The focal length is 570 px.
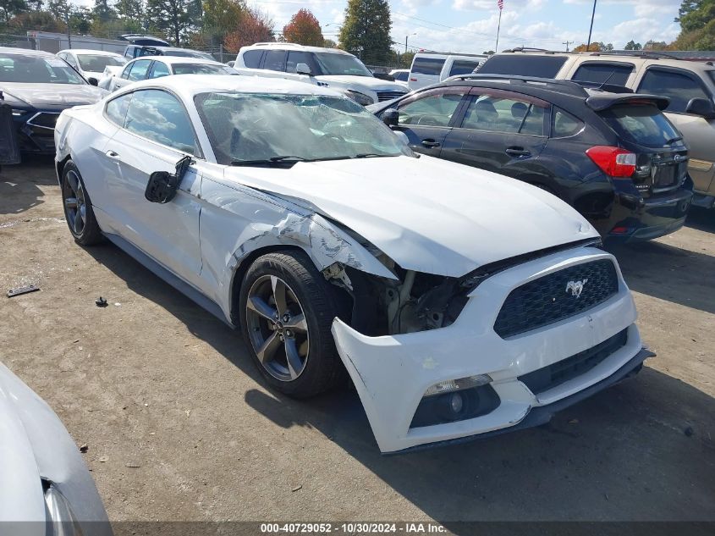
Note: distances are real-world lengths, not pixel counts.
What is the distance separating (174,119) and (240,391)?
1.96 meters

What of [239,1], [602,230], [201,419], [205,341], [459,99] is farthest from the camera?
[239,1]

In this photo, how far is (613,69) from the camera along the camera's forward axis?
803 cm

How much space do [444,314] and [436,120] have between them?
436 centimetres

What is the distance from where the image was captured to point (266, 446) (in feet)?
9.27

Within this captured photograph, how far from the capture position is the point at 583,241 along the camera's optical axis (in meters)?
3.11

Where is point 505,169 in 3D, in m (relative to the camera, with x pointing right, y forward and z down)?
(1.50, 5.75, -0.99)

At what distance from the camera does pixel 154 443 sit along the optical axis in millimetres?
2816

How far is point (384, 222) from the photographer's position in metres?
2.75

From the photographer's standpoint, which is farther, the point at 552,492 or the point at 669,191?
the point at 669,191

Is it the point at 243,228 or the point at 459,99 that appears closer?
the point at 243,228

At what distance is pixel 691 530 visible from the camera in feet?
8.07

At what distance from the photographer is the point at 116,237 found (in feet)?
15.4

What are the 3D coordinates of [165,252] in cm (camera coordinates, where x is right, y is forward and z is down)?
(-132, 390, -10)

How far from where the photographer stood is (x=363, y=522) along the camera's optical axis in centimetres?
241

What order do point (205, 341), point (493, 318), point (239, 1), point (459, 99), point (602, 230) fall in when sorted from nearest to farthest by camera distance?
point (493, 318) → point (205, 341) → point (602, 230) → point (459, 99) → point (239, 1)

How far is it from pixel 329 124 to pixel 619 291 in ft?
7.40

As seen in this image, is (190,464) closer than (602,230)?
Yes

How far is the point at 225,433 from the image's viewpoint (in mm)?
2910

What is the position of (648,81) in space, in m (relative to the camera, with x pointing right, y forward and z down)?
(3.97, 7.75, -2.54)

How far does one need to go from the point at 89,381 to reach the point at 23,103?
6481 millimetres

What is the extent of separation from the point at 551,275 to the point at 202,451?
1.90 m

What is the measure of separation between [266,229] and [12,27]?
2216 inches
